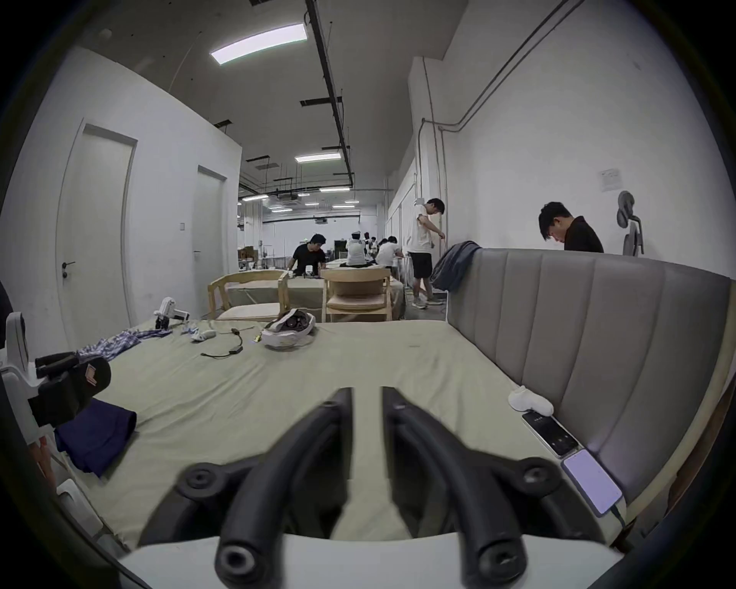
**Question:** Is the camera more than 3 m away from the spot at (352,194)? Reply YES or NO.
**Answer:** YES

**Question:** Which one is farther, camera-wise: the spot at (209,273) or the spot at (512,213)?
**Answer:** The spot at (209,273)

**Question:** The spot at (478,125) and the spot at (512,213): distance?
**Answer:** Roughly 1.65 m

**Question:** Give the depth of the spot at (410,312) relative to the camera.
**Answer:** Roughly 3.10 m

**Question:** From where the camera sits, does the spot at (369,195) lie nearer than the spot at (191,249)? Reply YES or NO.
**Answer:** NO

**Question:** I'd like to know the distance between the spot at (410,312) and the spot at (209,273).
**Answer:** Roughly 3.21 m

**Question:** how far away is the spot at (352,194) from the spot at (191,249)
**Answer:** Roughly 5.80 m

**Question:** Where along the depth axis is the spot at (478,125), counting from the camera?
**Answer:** Roughly 2.41 m

